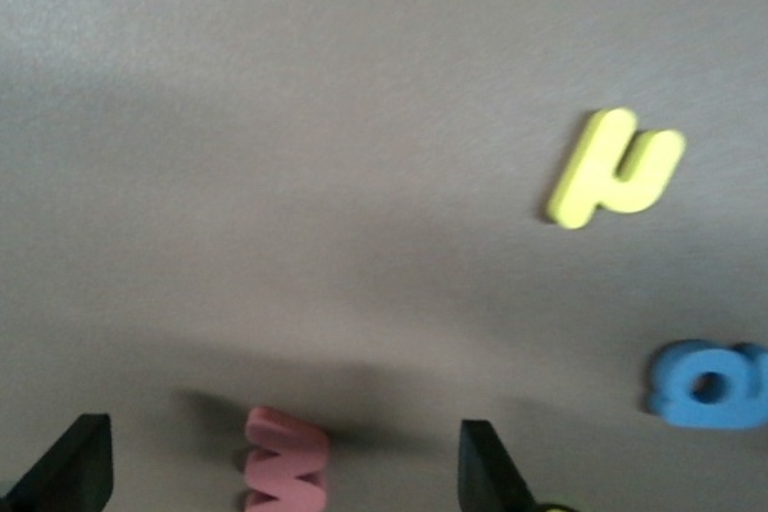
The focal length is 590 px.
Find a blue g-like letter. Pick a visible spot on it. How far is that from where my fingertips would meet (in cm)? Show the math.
Where the fingertips would meet: pixel (286, 447), depth ≈ 16.4 cm
Blue g-like letter: pixel (716, 382), depth ≈ 16.9 cm
Ahead = object depth - fingertip depth = 16.9 - 16.4 = 0.5 cm
Right of the fingertips ≈ 12.4 cm
Down from the fingertips ≈ -1.6 cm
Total distance = √(ahead² + right² + down²) = √(0.5² + 12.4² + (-1.6)²) = 12.5 cm
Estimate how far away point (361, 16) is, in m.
0.158
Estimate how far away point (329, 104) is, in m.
0.161
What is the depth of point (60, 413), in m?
0.175
